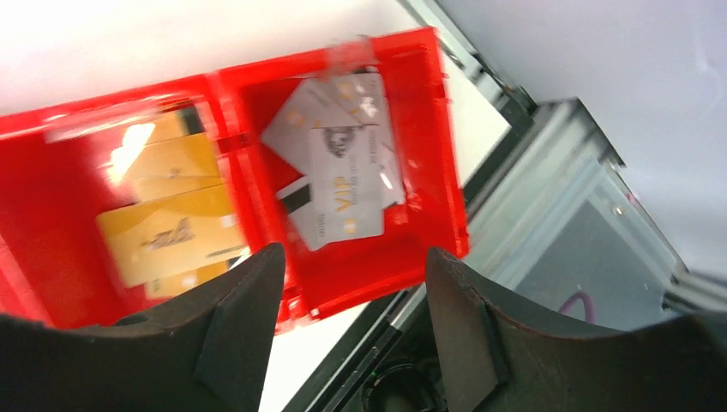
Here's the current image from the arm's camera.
Lengthwise, the white VIP card seen at (346, 193) comes in at around 8.5 cm.
To fit around the white VIP card seen at (346, 193), the fingers should spread 5.4 cm.
From the lens, the white VIP card seen at (346, 193) is about 28.2 cm away.
